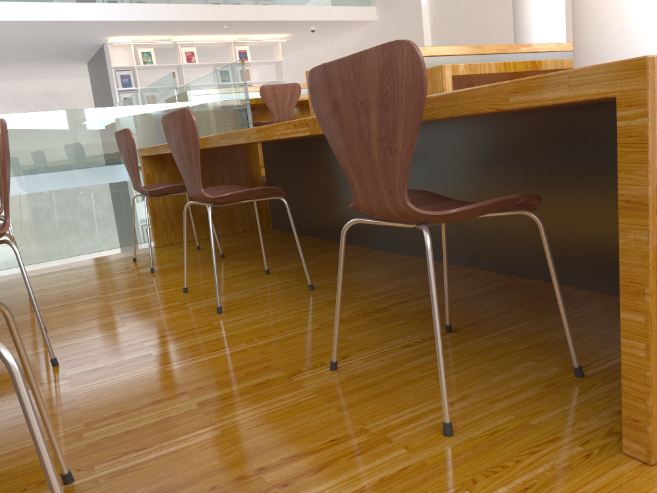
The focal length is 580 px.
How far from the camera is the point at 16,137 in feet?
10.4

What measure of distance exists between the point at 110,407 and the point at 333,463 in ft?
1.98

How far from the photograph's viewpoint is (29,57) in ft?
31.1

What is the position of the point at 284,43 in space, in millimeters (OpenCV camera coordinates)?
(-813, -3743, 10777)

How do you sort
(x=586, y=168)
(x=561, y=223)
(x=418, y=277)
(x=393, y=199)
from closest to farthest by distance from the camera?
1. (x=393, y=199)
2. (x=586, y=168)
3. (x=561, y=223)
4. (x=418, y=277)

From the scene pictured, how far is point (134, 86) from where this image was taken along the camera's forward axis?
9028 mm

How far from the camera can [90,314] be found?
2180 millimetres

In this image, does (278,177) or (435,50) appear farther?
(278,177)

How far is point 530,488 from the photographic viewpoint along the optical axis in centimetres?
87

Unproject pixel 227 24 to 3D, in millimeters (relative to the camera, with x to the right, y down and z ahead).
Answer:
(-1488, -3261, 8587)

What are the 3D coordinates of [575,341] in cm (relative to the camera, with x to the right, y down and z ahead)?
(60, 23, 141)

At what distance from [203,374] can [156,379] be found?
0.12 metres

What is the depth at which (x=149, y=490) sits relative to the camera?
980 mm

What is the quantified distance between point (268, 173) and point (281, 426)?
2.70 meters

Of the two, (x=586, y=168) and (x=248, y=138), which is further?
(x=248, y=138)

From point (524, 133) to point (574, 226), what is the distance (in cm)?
34

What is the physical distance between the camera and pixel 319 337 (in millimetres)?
1643

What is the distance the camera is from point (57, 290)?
8.76ft

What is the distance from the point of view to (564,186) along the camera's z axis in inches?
70.7

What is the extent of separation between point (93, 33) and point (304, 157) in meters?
6.45

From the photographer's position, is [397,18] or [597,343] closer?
[597,343]

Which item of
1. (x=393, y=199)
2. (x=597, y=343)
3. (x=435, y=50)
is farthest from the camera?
(x=435, y=50)

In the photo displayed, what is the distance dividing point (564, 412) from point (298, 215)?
250cm
